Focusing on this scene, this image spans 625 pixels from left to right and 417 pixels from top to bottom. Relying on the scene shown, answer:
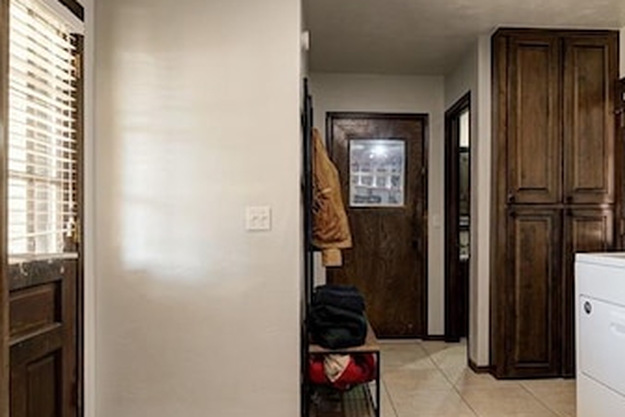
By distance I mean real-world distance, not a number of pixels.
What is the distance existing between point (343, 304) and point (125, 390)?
117 centimetres

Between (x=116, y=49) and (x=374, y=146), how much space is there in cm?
272

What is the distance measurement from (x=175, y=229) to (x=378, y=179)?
8.72 ft

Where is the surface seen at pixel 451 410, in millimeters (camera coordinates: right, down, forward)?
(815, 1177, 3002)

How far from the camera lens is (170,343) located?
270 cm

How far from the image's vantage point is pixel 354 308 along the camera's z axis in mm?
2984

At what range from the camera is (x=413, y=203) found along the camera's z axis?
496 cm

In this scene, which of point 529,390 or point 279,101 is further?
point 529,390

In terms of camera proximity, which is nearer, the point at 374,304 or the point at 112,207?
the point at 112,207

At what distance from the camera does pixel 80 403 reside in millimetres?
2581

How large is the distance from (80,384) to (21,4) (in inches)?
64.4

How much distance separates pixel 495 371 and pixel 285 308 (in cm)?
180

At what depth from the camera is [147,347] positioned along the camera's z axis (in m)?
2.70

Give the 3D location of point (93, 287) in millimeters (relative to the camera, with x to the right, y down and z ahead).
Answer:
(-1036, 387, 2700)

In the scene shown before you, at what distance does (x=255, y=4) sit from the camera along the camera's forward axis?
2.72m

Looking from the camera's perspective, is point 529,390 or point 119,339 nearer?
point 119,339

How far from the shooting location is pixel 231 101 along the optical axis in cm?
271

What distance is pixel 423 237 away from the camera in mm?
4914

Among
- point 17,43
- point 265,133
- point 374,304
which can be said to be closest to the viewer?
point 17,43

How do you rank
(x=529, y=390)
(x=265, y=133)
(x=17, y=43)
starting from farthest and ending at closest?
1. (x=529, y=390)
2. (x=265, y=133)
3. (x=17, y=43)

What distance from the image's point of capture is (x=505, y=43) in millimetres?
3627

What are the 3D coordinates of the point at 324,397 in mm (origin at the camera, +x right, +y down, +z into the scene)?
(89, 1174, 3285)

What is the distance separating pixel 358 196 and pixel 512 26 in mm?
2047
